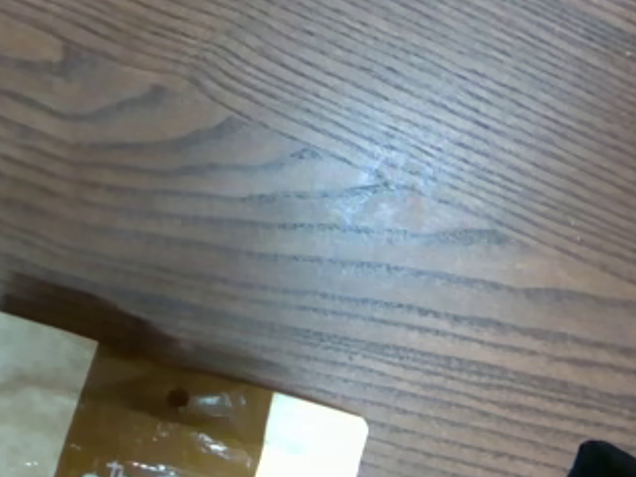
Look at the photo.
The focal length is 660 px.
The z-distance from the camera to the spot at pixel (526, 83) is 26.5 centimeters.
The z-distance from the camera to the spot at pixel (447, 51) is 25.8 centimeters.
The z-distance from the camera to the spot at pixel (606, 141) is 27.3 centimeters.
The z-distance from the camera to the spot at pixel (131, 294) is 24.7 centimeters.
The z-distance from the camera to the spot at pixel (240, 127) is 24.8 centimeters.
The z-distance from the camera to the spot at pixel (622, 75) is 27.1 centimeters.
